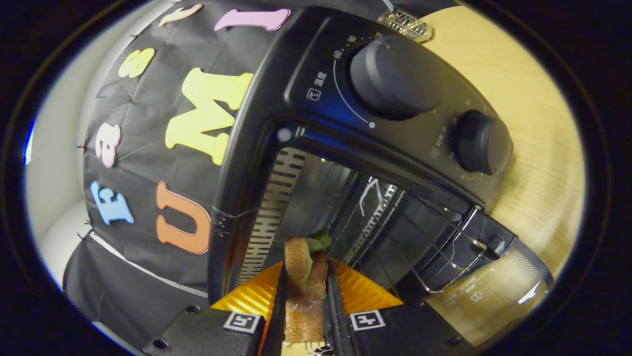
Can you tell how far the spot at pixel 209,92 is from the camera in millimetres? Digits only.
Answer: 529
What's the straight distance from the spot at pixel 165,190 over to the spot at pixel 430,220 in millimetres? Digits only.
Answer: 826
Please verify whether the lens is less than 860 mm from the spot at pixel 165,190.
Answer: Yes
Any idea how far the spot at pixel 215,78 is from the spot at pixel 167,155 in millimetres? Digits only.
Answer: 384
